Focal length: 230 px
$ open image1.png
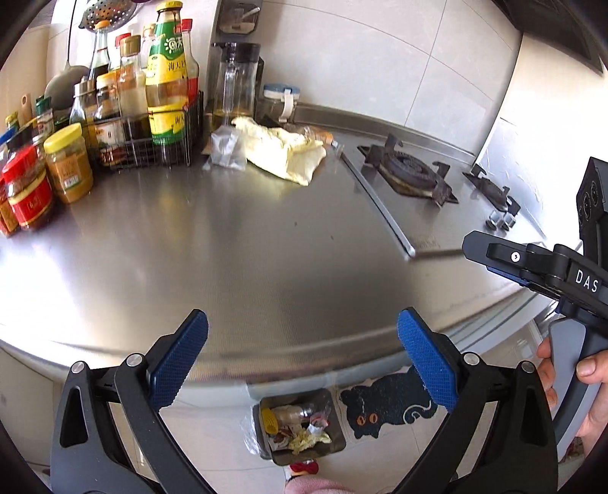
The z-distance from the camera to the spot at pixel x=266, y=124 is 46.4 cm.
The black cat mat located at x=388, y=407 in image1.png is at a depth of 80.8 cm.
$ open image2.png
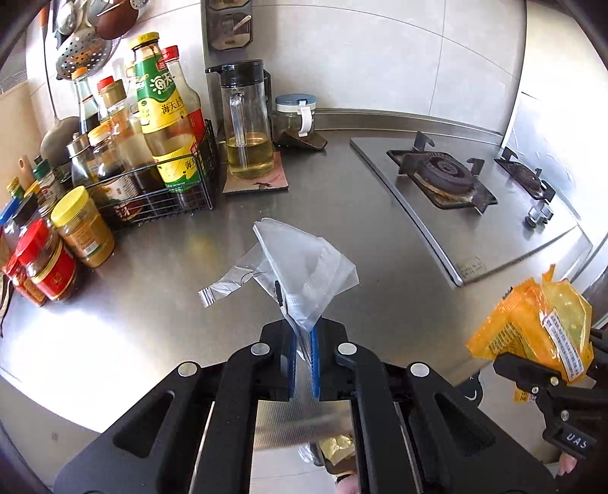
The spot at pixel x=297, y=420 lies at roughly 15.5 cm from the camera.
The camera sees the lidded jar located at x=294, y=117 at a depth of 42.2 cm.
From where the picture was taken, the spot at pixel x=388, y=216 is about 32.1 cm away.
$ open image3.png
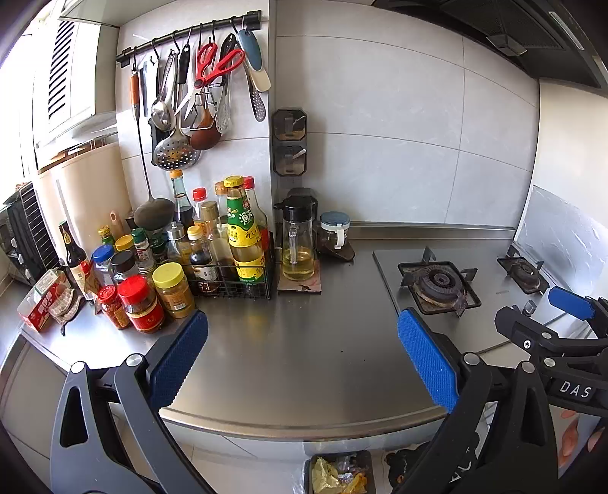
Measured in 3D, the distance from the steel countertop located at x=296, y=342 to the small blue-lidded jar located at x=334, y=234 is 31.5 cm.
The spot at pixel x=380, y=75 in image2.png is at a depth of 46.7 cm.
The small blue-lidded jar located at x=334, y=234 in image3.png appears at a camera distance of 62.8 cm.
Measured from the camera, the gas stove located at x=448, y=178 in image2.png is 35.1 cm away.
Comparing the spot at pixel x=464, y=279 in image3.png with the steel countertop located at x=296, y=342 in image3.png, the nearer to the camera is the steel countertop located at x=296, y=342 in image3.png.
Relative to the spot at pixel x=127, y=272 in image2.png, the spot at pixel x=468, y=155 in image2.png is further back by 24.7 cm.
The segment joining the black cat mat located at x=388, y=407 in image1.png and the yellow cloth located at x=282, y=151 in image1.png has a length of 107.2 cm.
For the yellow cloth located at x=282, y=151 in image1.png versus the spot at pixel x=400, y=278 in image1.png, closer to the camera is the spot at pixel x=400, y=278 in image1.png.
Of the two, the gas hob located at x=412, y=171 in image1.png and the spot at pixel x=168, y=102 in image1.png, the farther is the gas hob located at x=412, y=171 in image1.png.
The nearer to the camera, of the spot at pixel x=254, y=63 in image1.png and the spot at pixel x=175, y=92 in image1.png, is the spot at pixel x=175, y=92 in image1.png.
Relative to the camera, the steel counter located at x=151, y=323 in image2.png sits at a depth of 20.7 cm.
